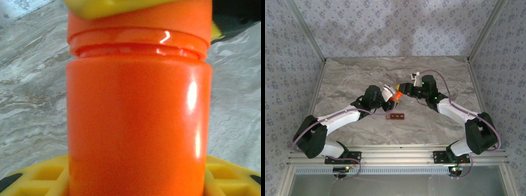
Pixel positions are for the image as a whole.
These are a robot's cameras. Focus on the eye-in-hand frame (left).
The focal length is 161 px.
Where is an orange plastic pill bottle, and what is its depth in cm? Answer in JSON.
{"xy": [136, 122], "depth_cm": 4.6}
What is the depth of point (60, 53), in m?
0.35
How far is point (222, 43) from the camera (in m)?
0.38
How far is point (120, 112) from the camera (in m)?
0.05
